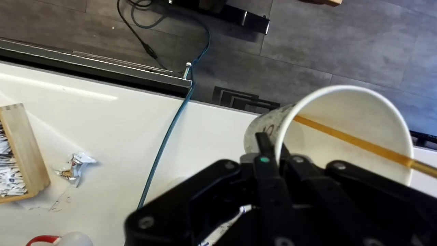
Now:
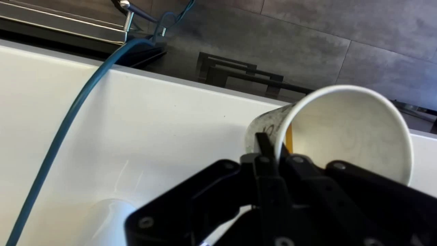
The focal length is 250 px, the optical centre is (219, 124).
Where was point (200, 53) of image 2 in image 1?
[215, 87]
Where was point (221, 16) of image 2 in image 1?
[229, 58]
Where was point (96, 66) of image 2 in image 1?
[180, 100]
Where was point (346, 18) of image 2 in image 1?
[327, 57]
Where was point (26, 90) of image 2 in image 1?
[143, 114]
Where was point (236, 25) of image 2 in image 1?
[240, 64]
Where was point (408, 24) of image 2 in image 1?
[376, 61]
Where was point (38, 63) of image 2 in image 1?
[151, 99]
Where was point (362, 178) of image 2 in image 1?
on the gripper
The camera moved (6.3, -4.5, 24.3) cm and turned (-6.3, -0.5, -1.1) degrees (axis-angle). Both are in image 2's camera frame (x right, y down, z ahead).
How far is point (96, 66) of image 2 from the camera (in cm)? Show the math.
Match in image 1: (180, 100)
Lens distortion: small
Corrected for the turn = (180, 100) rotated by (6.3, 0.5, 1.1) degrees = (182, 71)
Shift in x = 182 - 96 = 86 px
Pixels from centre = 182 - 219 = -37 px
Depth = (focal length * move right - pixels from centre * move ahead) / shift = (250 * 6.3 - (-37) * 24.3) / 86 = (1575 - (-899.1)) / 86 = 2474.1 / 86 = 28.8 cm
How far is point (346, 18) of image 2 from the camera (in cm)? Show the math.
Match in image 1: (327, 57)
Lens distortion: small
Corrected for the turn = (327, 57) rotated by (6.3, 0.5, 1.1) degrees = (335, 28)
Shift in x = 335 - 346 = -11 px
Pixels from centre = 335 - 219 = 116 px
Depth = (focal length * move right - pixels from centre * move ahead) / shift = (250 * 6.3 - 116 * 24.3) / (-11) = (1575 - 2818.8) / (-11) = -1243.8 / (-11) = 113.1 cm
